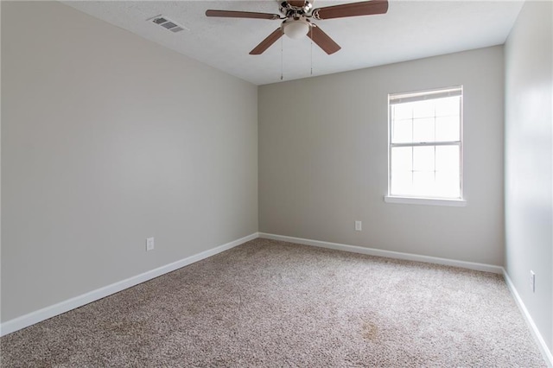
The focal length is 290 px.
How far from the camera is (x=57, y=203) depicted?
2.37 metres

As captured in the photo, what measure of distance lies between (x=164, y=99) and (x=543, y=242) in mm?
3539

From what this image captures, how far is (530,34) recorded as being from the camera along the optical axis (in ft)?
7.22

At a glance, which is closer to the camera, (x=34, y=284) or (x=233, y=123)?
(x=34, y=284)

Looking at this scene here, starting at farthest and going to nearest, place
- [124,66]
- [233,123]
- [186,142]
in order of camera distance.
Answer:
[233,123], [186,142], [124,66]

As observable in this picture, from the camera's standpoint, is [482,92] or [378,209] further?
[378,209]

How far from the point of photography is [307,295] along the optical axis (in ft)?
8.96

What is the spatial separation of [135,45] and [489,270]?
4517 millimetres

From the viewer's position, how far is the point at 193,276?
3.18 meters

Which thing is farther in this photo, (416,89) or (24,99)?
(416,89)

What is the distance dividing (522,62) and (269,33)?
222 centimetres

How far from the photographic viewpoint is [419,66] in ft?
11.8

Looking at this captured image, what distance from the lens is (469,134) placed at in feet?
11.0

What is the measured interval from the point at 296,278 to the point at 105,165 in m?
2.20

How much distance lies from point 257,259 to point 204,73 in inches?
98.1

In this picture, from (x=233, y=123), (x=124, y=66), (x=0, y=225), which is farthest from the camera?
(x=233, y=123)

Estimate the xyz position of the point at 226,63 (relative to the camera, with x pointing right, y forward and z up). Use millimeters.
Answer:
(-641, 3768, 1556)

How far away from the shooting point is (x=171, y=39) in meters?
3.04

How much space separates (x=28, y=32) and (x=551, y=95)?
3.57 meters

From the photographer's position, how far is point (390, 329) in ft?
7.02

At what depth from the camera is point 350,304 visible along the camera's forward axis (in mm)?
2537

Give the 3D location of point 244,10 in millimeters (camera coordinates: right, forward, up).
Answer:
(-269, 2492, 1479)

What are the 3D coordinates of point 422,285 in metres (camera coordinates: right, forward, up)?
(1.47, 2.95, -1.02)
